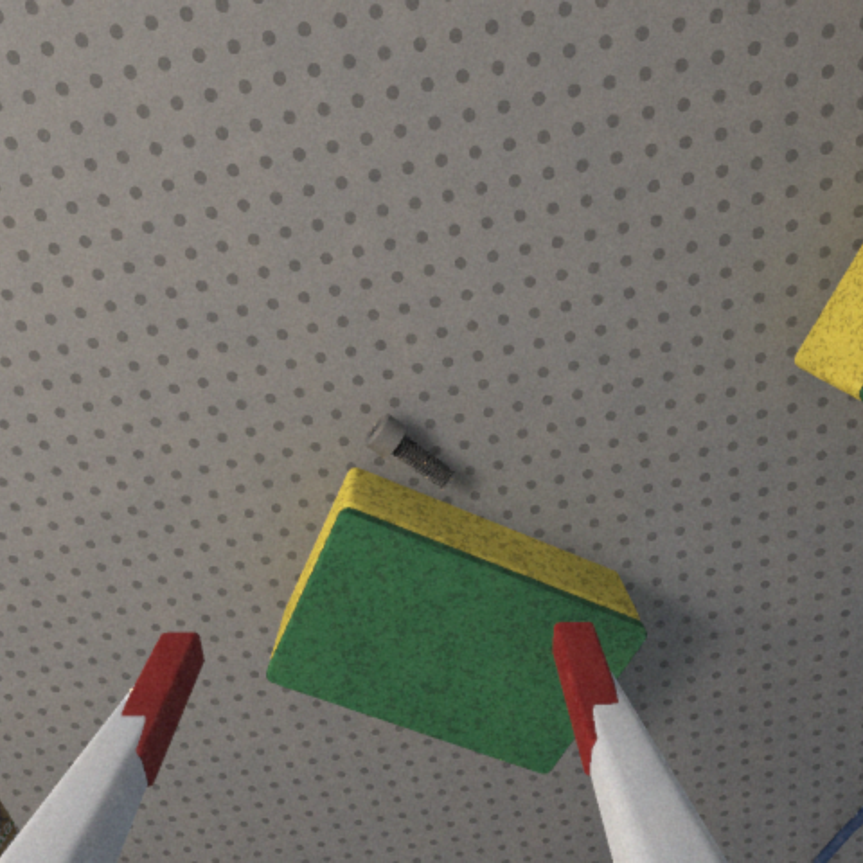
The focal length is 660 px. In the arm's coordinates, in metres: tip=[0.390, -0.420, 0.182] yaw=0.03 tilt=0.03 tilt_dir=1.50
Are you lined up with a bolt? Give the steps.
Bolt: pixel (409, 450)
Going straight down, the gripper lands at: (393, 447)
Gap right in the image: about 0.005 m
Gap up in the image: about -0.002 m
Image right, in the arm's axes = (cos(yaw), sin(yaw)) = (cos(0.03), sin(0.03)) = (1.000, 0.030)
Image up, in the arm's axes = (-sin(yaw), cos(yaw)) = (-0.030, 1.000)
Move = gap right * image right + gap up * image up = 0.005 * (1.000, 0.030) + (-0.002) * (-0.030, 1.000) = (0.005, -0.002) m
New position = tip + move = (0.390, -0.420) + (0.005, -0.002) = (0.395, -0.422) m
Length of the move = sqrt(0.005^2 + (-0.002)^2) = 0.005 m
Lined up (within 0.02 m)? 0.005 < 0.02, so yes
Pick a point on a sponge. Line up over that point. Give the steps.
Sponge: pixel (444, 622)
Going straight down, the gripper lands at: (393, 447)
Gap right in the image: about 0.015 m
Gap up in the image: about -0.049 m
Image right, in the arm's axes = (cos(yaw), sin(yaw)) = (cos(0.03), sin(0.03)) = (1.000, 0.030)
Image up, in the arm's axes = (-sin(yaw), cos(yaw)) = (-0.030, 1.000)
Move = gap right * image right + gap up * image up = 0.015 * (1.000, 0.030) + (-0.049) * (-0.030, 1.000) = (0.016, -0.049) m
New position = tip + move = (0.390, -0.420) + (0.016, -0.049) = (0.406, -0.469) m
Length of the move = sqrt(0.016^2 + (-0.049)^2) = 0.052 m
Lined up to begin with (within 0.02 m)? 0.052 >= 0.02, so no
